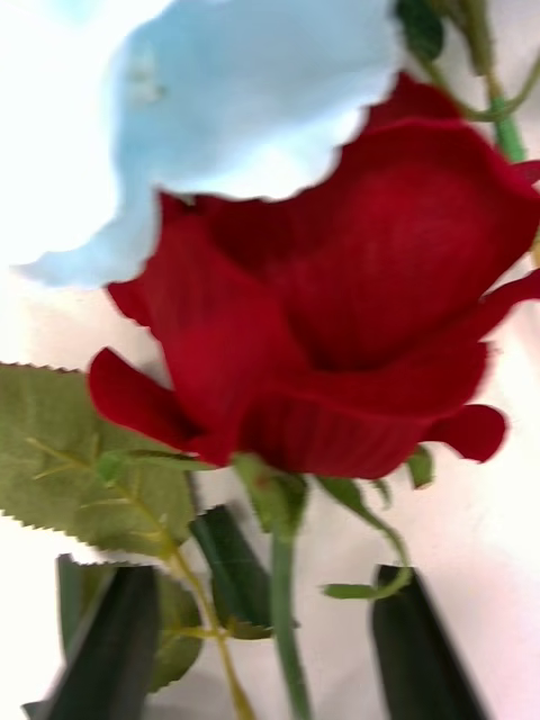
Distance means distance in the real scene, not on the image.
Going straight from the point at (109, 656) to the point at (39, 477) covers 4.7 cm.
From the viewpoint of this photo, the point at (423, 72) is 11.0 cm away.
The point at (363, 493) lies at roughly 13.2 cm from the camera.
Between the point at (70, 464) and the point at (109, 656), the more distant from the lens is the point at (70, 464).
